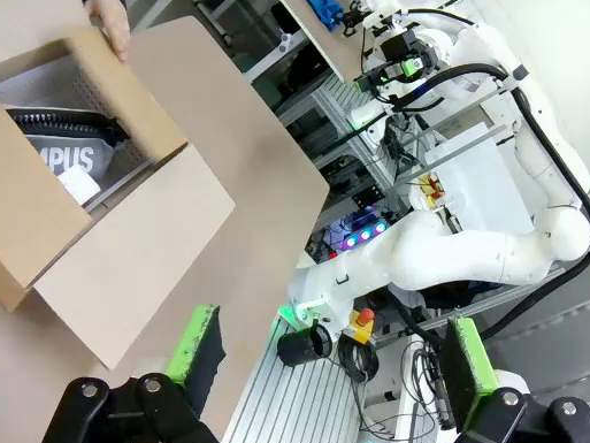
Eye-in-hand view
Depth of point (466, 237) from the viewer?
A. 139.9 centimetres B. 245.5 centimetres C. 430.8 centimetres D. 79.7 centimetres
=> D
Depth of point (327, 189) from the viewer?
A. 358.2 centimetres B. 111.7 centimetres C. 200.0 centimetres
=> B
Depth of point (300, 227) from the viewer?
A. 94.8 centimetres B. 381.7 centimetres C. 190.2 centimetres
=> A
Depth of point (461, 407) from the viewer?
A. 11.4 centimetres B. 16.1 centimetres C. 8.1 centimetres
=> A
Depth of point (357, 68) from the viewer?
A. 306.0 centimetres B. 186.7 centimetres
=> B
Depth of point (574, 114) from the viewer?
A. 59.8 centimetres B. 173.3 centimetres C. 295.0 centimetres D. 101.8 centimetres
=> C
